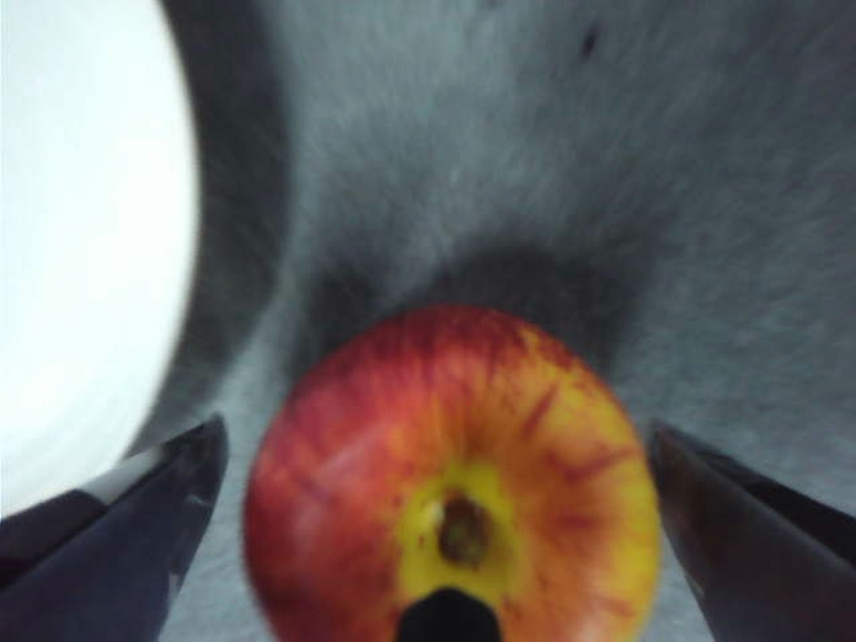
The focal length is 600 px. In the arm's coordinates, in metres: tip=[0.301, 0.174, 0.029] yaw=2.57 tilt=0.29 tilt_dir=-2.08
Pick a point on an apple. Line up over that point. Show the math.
Apple: pixel (455, 483)
Where the gripper would land: (438, 435)
Error right in the image ≈ 0.003 m
Error up in the image ≈ 0.005 m, ignoring height (the point only appears below the landing spot because of the viewpoint)
Image right, in the arm's axes = (cos(yaw), sin(yaw)) = (cos(2.57), sin(2.57)) = (-0.841, 0.541)
Image up, in the arm's axes = (-sin(yaw), cos(yaw)) = (-0.541, -0.841)
Move = error right * image right + error up * image up = 0.003 * (-0.841, 0.541) + 0.005 * (-0.541, -0.841) = (-0.005, -0.003) m
Goal = tip + move = (0.301, 0.174) + (-0.005, -0.003) = (0.296, 0.171) m
Length of the move = sqrt((-0.005)^2 + (-0.003)^2) = 0.006 m
Lined up before the move (within 0.02 m)? 0.006 < 0.02, so yes
